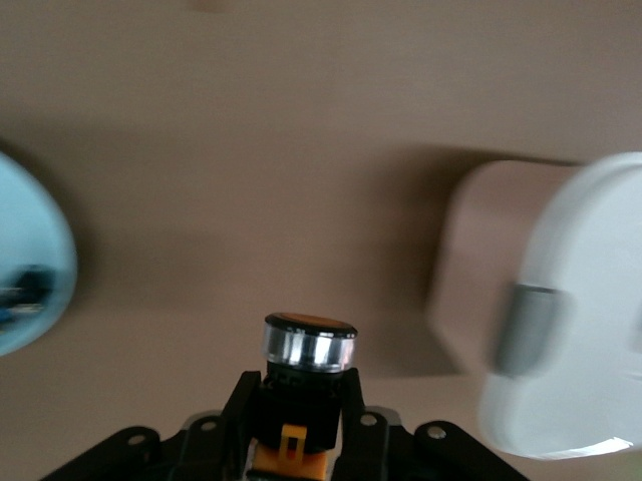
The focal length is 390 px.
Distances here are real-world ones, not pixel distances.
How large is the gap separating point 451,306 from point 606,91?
260 millimetres

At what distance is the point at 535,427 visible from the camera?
28.1 centimetres

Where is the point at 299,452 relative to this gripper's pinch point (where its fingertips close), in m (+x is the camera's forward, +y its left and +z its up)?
(-0.034, -0.002, -0.008)

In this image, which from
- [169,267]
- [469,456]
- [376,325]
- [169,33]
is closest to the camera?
[469,456]

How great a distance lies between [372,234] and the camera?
367mm

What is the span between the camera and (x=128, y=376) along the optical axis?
0.358m

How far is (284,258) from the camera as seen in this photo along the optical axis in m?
0.354

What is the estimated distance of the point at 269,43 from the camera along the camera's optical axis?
292mm

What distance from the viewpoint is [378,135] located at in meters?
0.336

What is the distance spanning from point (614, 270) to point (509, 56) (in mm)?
206

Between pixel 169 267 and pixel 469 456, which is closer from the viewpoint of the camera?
pixel 469 456

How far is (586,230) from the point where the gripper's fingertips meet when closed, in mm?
190

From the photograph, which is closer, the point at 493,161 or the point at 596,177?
the point at 596,177

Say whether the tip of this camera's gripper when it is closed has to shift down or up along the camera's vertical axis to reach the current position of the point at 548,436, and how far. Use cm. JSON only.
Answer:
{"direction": "down", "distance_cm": 8.2}

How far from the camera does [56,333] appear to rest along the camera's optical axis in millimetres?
329

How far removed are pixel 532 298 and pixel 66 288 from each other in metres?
0.345

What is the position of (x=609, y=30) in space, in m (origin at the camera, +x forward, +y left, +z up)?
(0.352, -0.260, 0.195)

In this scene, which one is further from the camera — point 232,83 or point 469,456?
point 232,83

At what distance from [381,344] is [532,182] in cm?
22.7

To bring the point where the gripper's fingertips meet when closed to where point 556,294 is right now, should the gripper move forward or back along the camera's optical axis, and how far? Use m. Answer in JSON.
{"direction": "forward", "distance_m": 0.074}

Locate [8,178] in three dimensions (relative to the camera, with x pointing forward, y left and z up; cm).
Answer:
(27.8, 22.7, 4.8)

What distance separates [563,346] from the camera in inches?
10.07

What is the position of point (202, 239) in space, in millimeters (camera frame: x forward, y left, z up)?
(331, 104, 4)

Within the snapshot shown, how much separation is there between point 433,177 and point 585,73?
6.83 inches

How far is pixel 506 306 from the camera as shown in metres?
0.246

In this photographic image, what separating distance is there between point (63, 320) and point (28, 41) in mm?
212

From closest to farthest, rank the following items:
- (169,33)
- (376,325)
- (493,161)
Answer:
(169,33) < (493,161) < (376,325)
